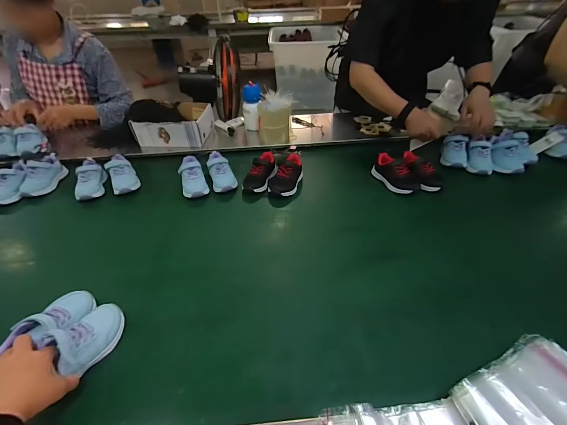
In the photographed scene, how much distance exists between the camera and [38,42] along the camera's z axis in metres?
0.997

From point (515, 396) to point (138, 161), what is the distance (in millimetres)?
1080

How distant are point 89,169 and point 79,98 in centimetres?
48.0

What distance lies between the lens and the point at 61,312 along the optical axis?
467mm

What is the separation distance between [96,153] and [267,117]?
2.014 ft

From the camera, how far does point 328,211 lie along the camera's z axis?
73.3 centimetres

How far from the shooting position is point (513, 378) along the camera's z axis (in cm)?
37.4

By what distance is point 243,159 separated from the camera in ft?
2.998

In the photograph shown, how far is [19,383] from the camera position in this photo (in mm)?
346

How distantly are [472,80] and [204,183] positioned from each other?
910 millimetres

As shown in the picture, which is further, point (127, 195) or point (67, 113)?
point (67, 113)

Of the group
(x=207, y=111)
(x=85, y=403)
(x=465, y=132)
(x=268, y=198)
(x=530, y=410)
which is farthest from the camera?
(x=207, y=111)

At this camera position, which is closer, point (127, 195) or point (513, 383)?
point (513, 383)

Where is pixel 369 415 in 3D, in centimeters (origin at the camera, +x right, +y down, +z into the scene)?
(11.0, 26.0, 36.0)

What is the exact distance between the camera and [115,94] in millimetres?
1135

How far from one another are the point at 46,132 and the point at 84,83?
26.6 centimetres

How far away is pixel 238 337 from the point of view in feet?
1.534

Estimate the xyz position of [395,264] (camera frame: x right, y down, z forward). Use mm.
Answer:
(241, 112, 603)

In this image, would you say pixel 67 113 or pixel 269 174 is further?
pixel 67 113

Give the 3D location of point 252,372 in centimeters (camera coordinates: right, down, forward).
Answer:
(-4.9, 25.3, 44.3)

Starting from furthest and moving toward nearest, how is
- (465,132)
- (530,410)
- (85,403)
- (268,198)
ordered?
(465,132) → (268,198) → (85,403) → (530,410)

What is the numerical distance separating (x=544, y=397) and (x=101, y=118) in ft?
4.672

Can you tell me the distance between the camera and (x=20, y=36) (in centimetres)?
95.5
